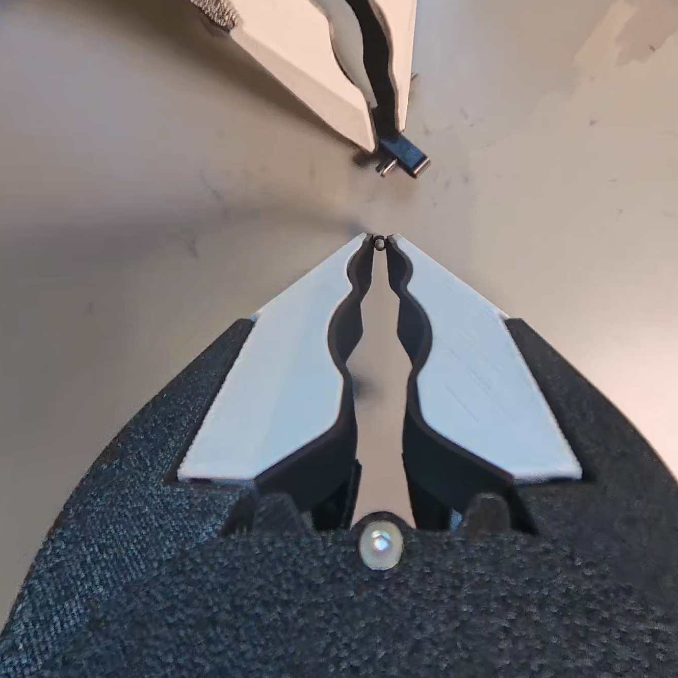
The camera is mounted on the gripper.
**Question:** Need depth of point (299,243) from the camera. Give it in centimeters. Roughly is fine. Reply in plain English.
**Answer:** The range from the camera to point (299,243) is 16 centimeters.

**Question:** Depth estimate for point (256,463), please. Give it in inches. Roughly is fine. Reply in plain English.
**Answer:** Point (256,463) has a depth from the camera of 3 inches.

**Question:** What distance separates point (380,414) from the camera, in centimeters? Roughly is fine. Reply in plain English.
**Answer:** The range from the camera to point (380,414) is 17 centimeters.

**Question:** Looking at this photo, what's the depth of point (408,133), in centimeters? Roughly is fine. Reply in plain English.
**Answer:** Relative to the camera, point (408,133) sits at a depth of 15 centimeters.

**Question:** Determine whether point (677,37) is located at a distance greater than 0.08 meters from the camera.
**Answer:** yes

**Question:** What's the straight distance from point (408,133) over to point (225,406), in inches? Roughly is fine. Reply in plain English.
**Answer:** Measured in 3D, the distance from point (408,133) to point (225,406) is 5 inches.

